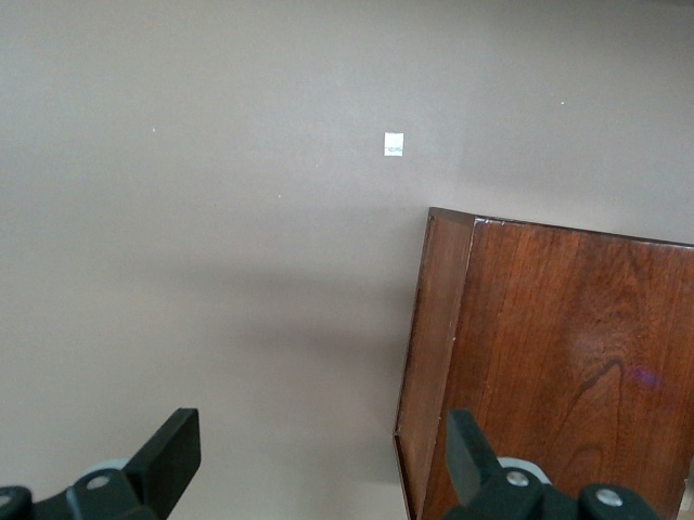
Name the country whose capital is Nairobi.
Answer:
Nairobi is the capital of Kenya.
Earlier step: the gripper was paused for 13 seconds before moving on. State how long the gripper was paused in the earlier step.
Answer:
13 seconds
For this image, is the camera closer to the point at column 254, row 403 or not, when compared with the point at column 220, row 51?
Answer:
No.
Could you work out the distance between the point at column 117, row 330 and the point at column 637, row 114 (meters)? No need to be exact. Number only.
Answer:
0.77
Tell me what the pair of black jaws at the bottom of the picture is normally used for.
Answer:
They are normally used for grasping and holding objects.
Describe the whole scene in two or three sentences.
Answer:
A reddish-brown piece of furniture, with a flat top and side panel, stands at a tilt in the frame against a plain pale wall. A small white square is stuck on the wall above it. Two dark gripper fingers reach in from the bottom edge.
Compute the depth of the box at pixel column 553, row 369 in camera coordinates. Measure in meters. No need to be exact. Number only.
Answer:
0.39
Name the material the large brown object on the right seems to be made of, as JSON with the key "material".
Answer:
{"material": "wood"}
How far are the point at column 254, row 403 and the box at pixel column 553, row 369 from each other (meters)? No need to be exact. Number only.
Answer:
0.41
